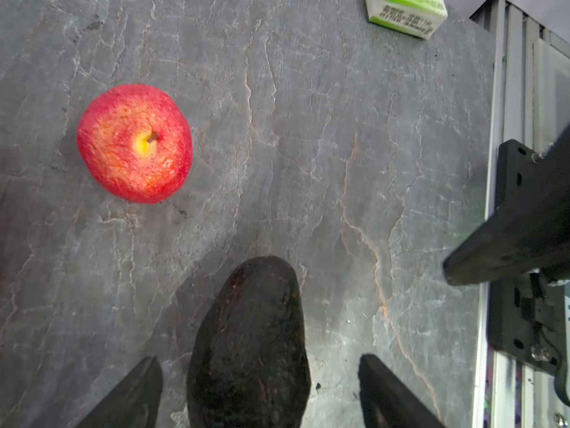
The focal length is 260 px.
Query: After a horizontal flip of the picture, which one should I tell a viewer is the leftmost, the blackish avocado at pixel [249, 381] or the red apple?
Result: The blackish avocado.
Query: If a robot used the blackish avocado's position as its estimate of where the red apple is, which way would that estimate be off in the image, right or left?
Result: Right.
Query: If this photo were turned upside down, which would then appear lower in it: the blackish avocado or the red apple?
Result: The red apple.
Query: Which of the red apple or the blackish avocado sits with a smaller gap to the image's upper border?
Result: The red apple.
